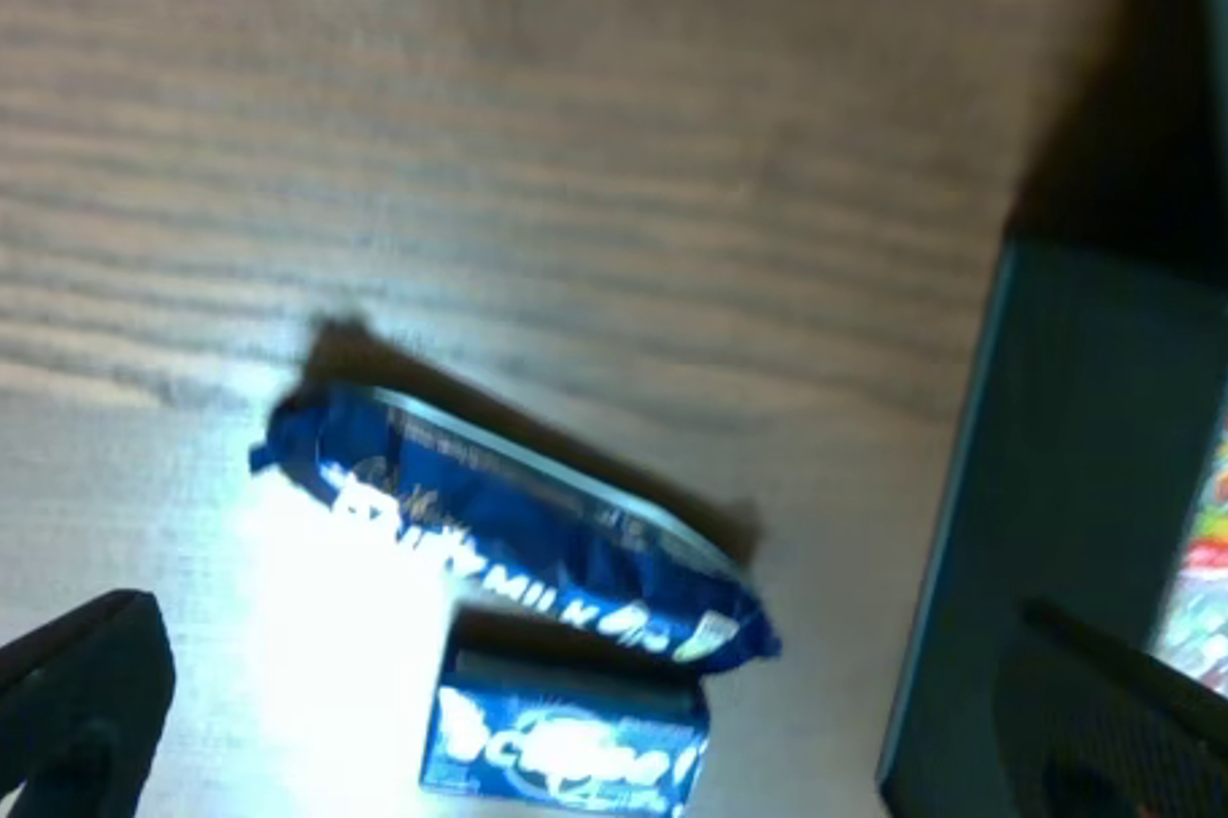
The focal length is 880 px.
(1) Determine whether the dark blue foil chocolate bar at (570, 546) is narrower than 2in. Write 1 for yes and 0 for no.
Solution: 1
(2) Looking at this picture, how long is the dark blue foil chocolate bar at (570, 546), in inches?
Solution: 5.6in
